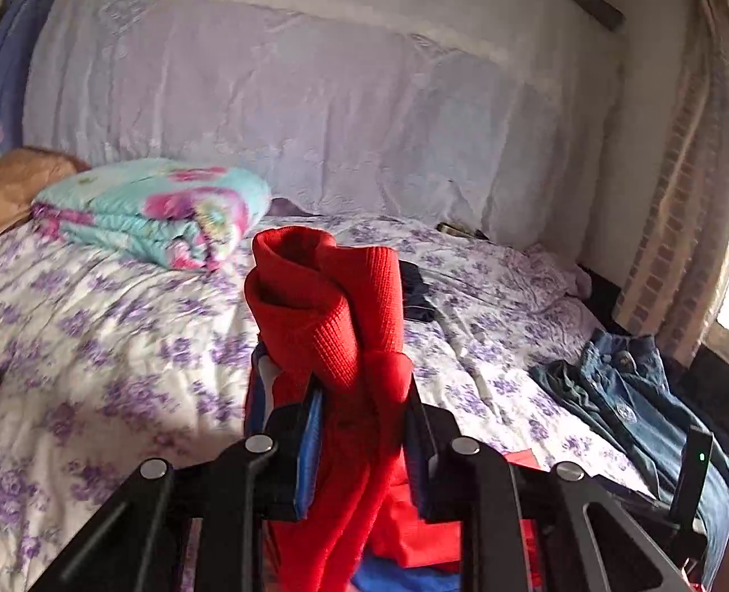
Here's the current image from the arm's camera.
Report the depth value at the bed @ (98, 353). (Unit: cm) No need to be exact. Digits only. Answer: 28
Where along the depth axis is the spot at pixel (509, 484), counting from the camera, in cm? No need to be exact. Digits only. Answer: 6
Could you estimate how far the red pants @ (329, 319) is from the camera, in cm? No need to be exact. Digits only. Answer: 10
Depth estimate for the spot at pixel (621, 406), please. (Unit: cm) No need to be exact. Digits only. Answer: 47
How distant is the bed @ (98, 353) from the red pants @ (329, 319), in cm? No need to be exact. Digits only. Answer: 33
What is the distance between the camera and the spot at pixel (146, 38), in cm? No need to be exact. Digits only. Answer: 60
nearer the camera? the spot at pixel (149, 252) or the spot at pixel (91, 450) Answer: spot at pixel (91, 450)
